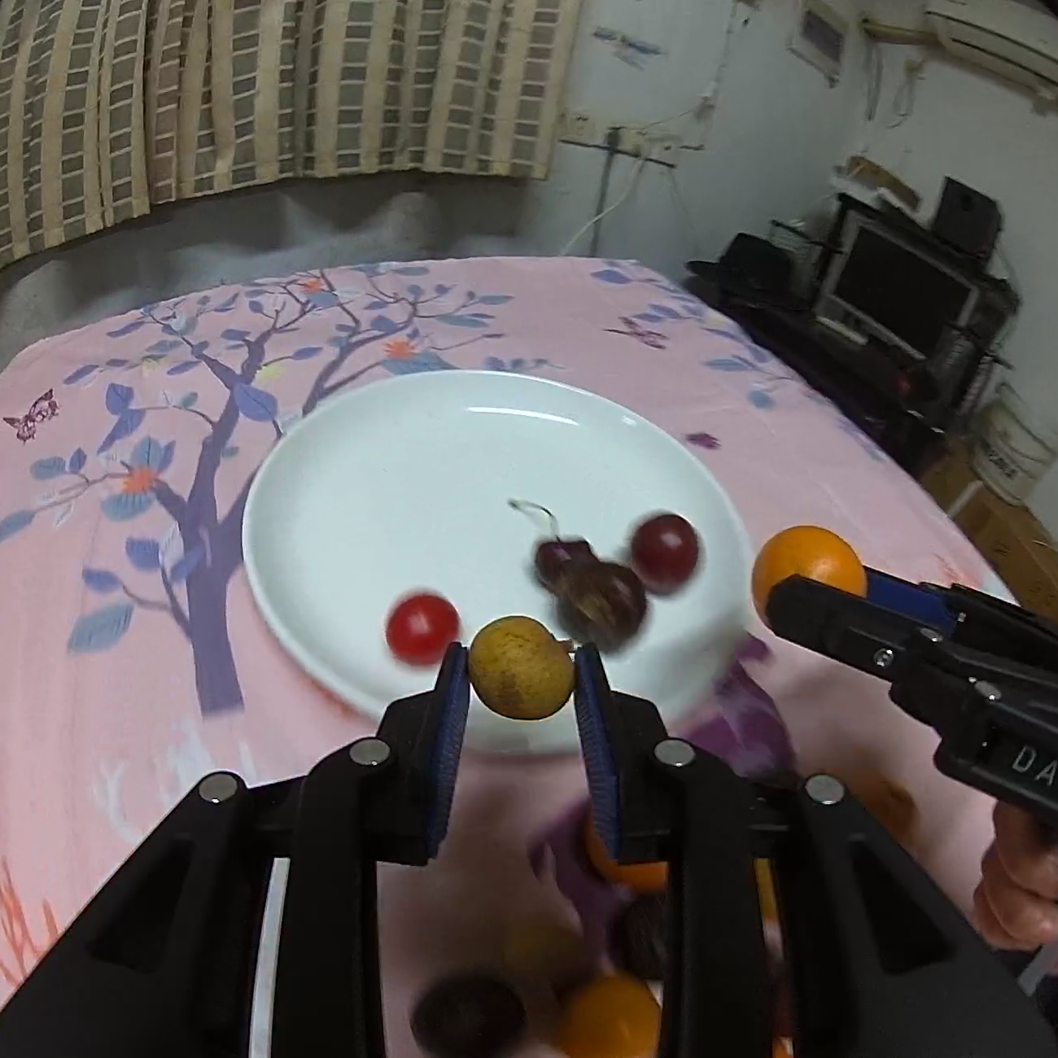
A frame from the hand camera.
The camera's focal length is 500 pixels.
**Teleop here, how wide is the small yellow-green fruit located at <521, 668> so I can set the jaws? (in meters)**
Roughly 0.024 m.

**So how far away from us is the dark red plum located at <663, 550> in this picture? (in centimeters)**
Roughly 23.3 cm from the viewpoint.

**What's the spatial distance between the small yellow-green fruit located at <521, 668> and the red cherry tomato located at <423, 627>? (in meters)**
Somewhere around 0.087 m.

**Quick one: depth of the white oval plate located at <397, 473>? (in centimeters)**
I'd estimate 28.5 cm.

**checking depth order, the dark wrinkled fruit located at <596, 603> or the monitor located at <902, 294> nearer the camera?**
Should be the dark wrinkled fruit.

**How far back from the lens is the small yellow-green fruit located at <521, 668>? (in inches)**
Maybe 4.3 in.

